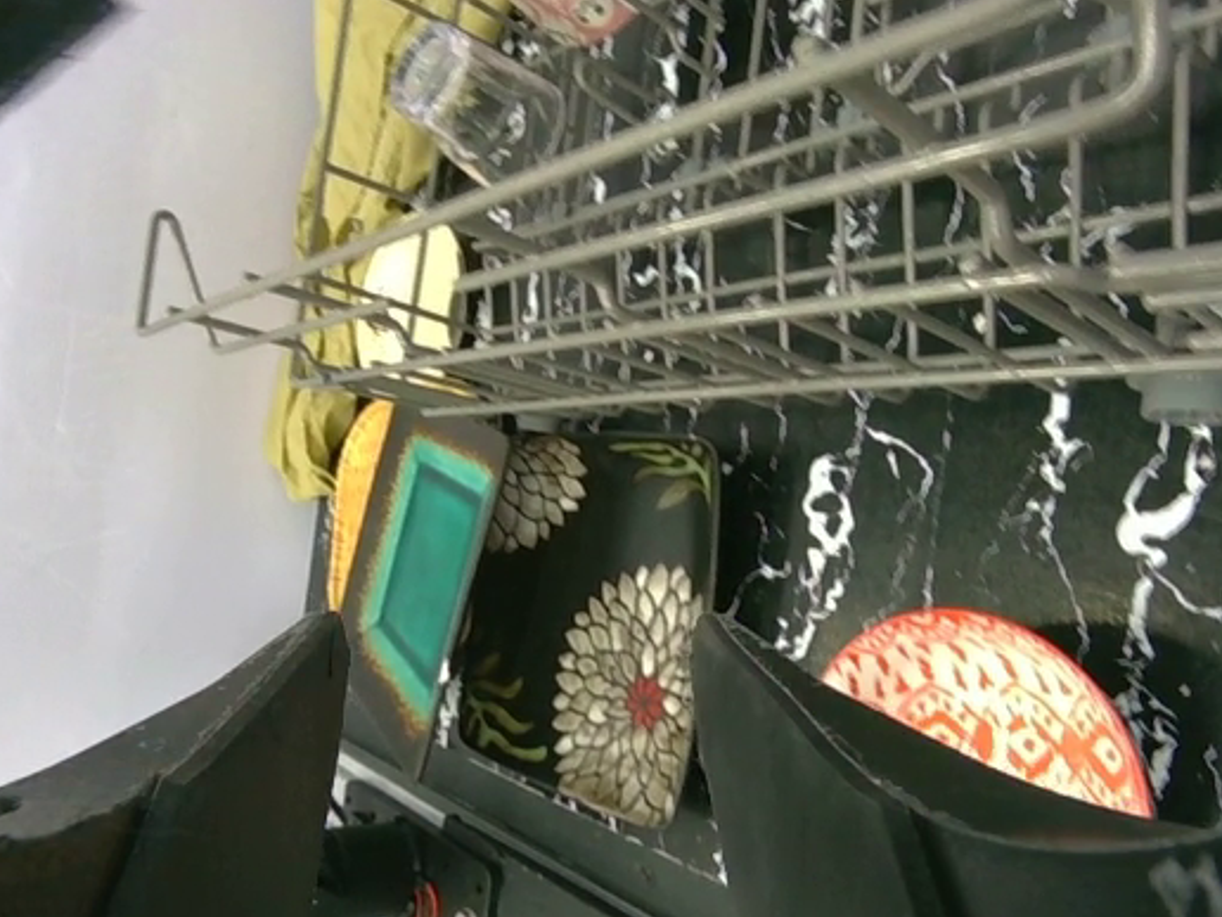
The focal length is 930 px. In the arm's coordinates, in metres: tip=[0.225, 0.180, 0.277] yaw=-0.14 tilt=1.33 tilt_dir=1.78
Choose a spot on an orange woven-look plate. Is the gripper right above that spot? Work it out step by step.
Orange woven-look plate: pixel (969, 678)
Where the gripper would land: (1094, 692)
Error right in the picture ≈ -0.055 m
Error up in the picture ≈ 0.011 m
Picture right, in the arm's axes = (cos(yaw), sin(yaw)) = (cos(-0.14), sin(-0.14)) = (0.990, -0.140)
Picture up, in the arm's axes = (-sin(yaw), cos(yaw)) = (0.140, 0.990)
Move = error right × picture right + error up × picture up = -0.055 × (0.990, -0.140) + 0.011 × (0.140, 0.990) = (-0.053, 0.019) m
Target = tip + move = (0.225, 0.180) + (-0.053, 0.019) = (0.172, 0.199) m
Distance to move = √((-0.053)² + 0.019²) = 0.056 m
Lined up (within 0.02 m)? 0.056 ≥ 0.02, so no
